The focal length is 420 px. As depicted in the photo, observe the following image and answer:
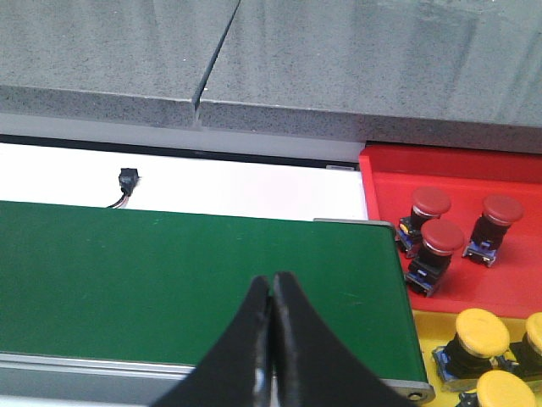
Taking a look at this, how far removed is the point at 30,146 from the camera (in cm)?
58.5

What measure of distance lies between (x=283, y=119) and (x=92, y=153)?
0.27m

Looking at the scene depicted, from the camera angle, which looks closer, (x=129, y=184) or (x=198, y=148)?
(x=129, y=184)

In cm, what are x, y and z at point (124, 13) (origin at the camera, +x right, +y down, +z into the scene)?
(-24.3, -30.4, 71.3)

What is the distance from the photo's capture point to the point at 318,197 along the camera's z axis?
0.53 metres

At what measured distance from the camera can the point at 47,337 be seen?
304 mm

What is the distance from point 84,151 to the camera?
581 millimetres

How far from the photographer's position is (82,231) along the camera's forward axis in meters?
0.38

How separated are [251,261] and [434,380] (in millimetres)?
186

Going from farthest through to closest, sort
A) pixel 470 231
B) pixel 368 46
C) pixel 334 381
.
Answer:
pixel 368 46 > pixel 470 231 > pixel 334 381

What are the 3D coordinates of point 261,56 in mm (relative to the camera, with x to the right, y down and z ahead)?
(-11, -202, 618)

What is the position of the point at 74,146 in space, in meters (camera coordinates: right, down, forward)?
(-0.271, -0.066, 0.587)

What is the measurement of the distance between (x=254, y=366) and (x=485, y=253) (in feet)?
1.43

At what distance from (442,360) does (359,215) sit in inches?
7.82

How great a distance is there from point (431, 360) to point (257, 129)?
322 mm

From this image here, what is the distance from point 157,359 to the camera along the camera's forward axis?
0.967 feet

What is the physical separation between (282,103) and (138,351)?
33.2 centimetres

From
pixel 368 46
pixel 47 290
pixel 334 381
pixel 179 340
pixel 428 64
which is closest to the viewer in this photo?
pixel 334 381

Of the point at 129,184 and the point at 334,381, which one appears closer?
the point at 334,381

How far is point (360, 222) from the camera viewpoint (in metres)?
0.40

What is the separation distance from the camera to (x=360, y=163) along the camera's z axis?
545 mm

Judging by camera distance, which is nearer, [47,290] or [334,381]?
[334,381]

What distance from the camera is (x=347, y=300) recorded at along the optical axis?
0.34 metres
